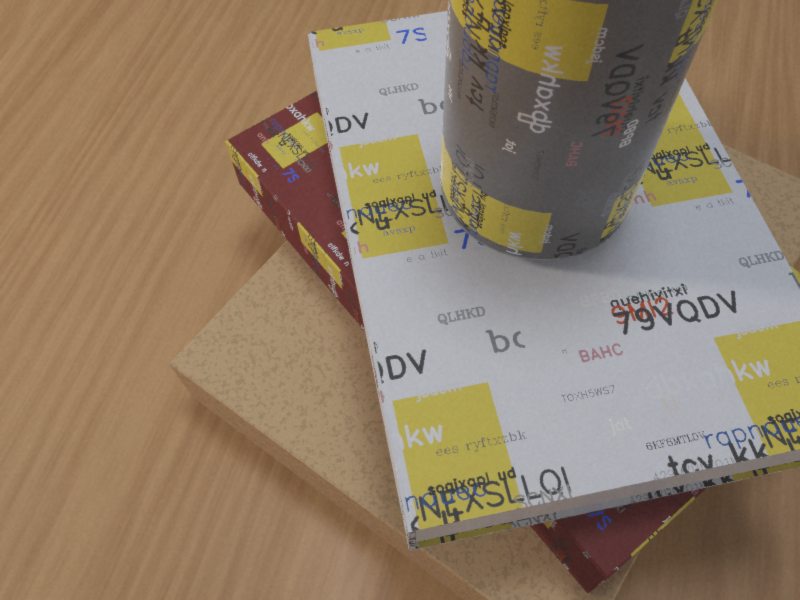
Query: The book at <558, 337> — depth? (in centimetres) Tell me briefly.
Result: In camera coordinates, the book at <558, 337> has a depth of 22.6 centimeters.
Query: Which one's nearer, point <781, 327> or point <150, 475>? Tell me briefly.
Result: Of point <150, 475> and point <781, 327>, the one nearer the lens is point <781, 327>.
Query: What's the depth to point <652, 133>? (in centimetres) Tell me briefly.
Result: From where the picture was taken, point <652, 133> is about 19.6 centimeters away.
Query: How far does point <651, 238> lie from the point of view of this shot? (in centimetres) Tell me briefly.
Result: From where the picture was taken, point <651, 238> is about 24.4 centimeters away.
